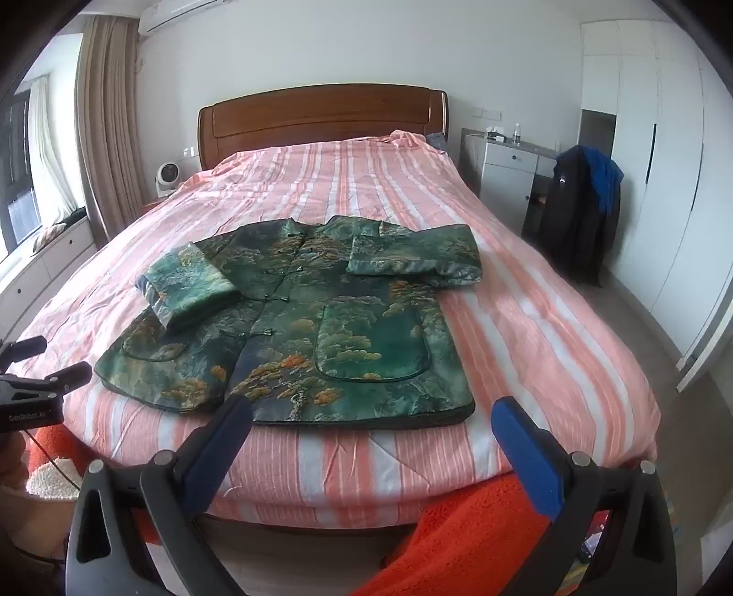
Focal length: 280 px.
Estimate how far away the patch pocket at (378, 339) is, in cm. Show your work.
Real span ≈ 14.5 cm
Opposite edges: (316, 339), (423, 339)
Apparent span = 423 - 316 = 107 px
Distance from the camera = focal length · real span / apparent span = 280 · 14.5 / 107 = 37.9 cm
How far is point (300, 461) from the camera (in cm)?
28.5
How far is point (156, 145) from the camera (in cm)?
158.6
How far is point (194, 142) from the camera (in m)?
1.659
